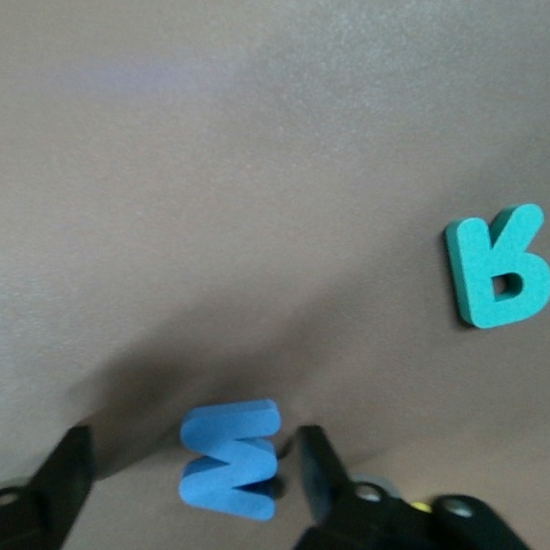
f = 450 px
**Question:** Determine whether the blue letter at <484, 254> is positioned to the right of the gripper in the frame. True or false?
**Answer:** true

**Question:** camera view, up or down, to get the fingers pointed at the blue letter at <484, 254>
**Answer:** up

